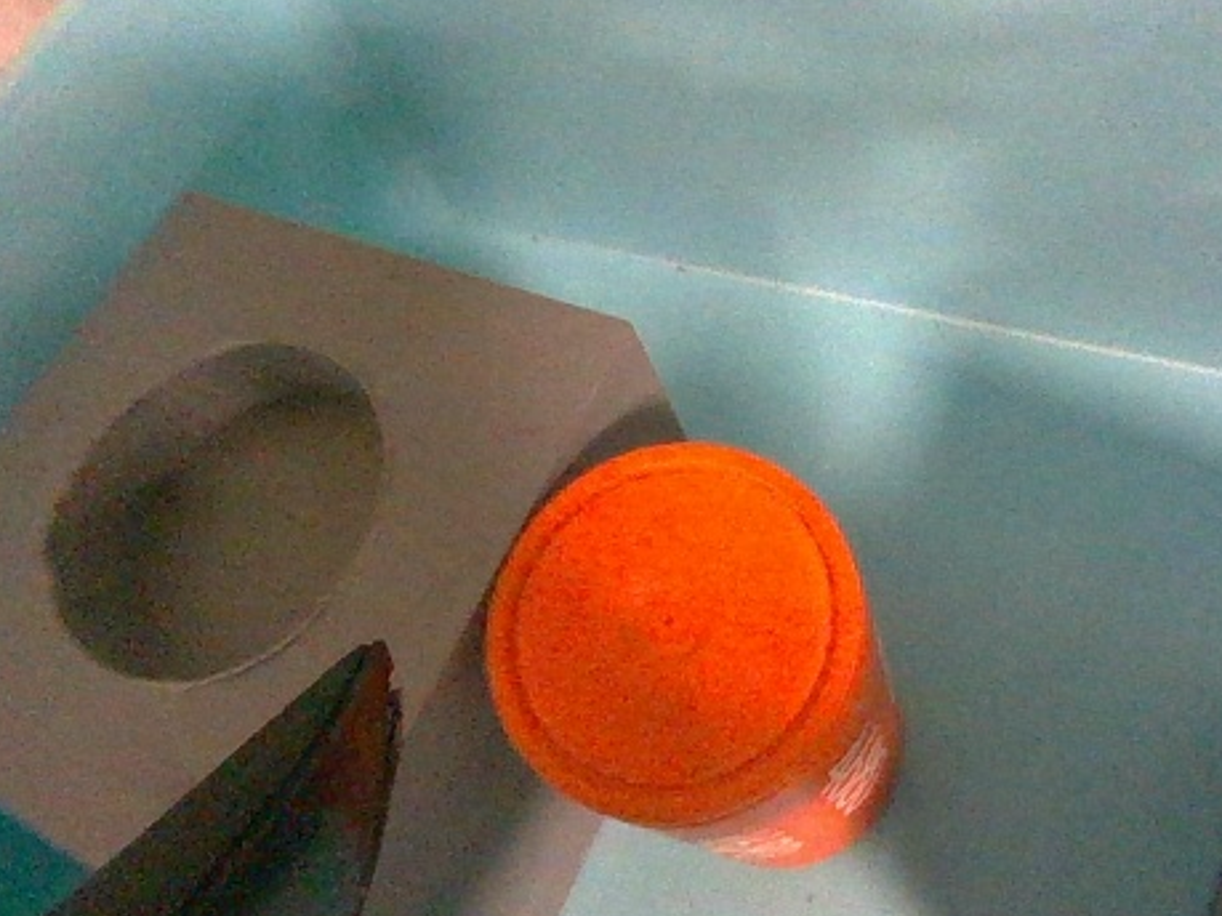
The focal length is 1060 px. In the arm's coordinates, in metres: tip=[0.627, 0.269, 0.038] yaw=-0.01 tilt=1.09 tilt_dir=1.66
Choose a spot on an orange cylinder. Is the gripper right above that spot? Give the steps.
Orange cylinder: at (688, 659)
Where the gripper would land: (797, 721)
Offset right in the image ≈ -0.012 m
Offset up in the image ≈ 0.007 m
Image right, in the arm's axes = (cos(yaw), sin(yaw)) = (cos(-0.01), sin(-0.01)) = (1.000, -0.010)
Image up, in the arm's axes = (-sin(yaw), cos(yaw)) = (0.010, 1.000)
Move = offset right × image right + offset up × image up = -0.012 × (1.000, -0.010) + 0.007 × (0.010, 1.000) = (-0.012, 0.007) m
Goal = tip + move = (0.627, 0.269) + (-0.012, 0.007) = (0.615, 0.276) m
Length of the move = √((-0.012)² + 0.007²) = 0.014 m
Lined up (within 0.02 m)? 0.014 < 0.02, so yes
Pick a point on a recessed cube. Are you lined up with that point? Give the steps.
Recessed cube: at (214, 539)
Where the gripper would land: (797, 721)
Offset right in the image ≈ -0.085 m
Offset up in the image ≈ 0.032 m
Image right, in the arm's axes = (cos(yaw), sin(yaw)) = (cos(-0.01), sin(-0.01)) = (1.000, -0.010)
Image up, in the arm's axes = (-sin(yaw), cos(yaw)) = (0.010, 1.000)
Move = offset right × image right + offset up × image up = -0.085 × (1.000, -0.010) + 0.032 × (0.010, 1.000) = (-0.085, 0.033) m
Goal = tip + move = (0.627, 0.269) + (-0.085, 0.033) = (0.542, 0.302) m
Length of the move = √((-0.085)² + 0.033²) = 0.091 m
Lined up (within 0.02 m)? 0.091 ≥ 0.02, so no
